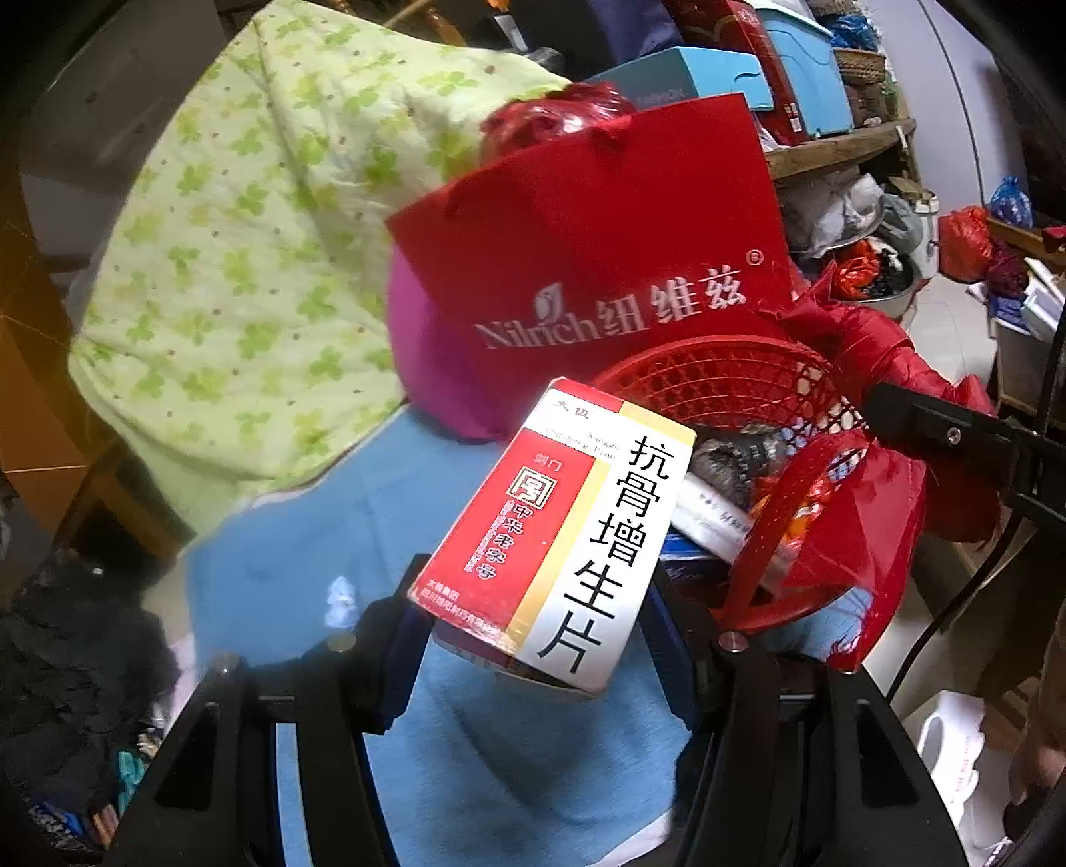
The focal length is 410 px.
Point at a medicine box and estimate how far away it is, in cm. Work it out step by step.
Pixel: (567, 526)
Edges: (472, 499), (652, 572)
Apparent size = √((652 - 472)² + (572 - 499)²) = 194 px
True size ≈ 4.6 cm
Distance from the camera = focal length · true size / apparent size = 410 · 4.6 / 194 = 9.7 cm
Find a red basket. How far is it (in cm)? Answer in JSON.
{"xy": [720, 373], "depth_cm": 31.3}
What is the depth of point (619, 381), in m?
0.324
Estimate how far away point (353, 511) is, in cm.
62.1
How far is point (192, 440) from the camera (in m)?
0.774
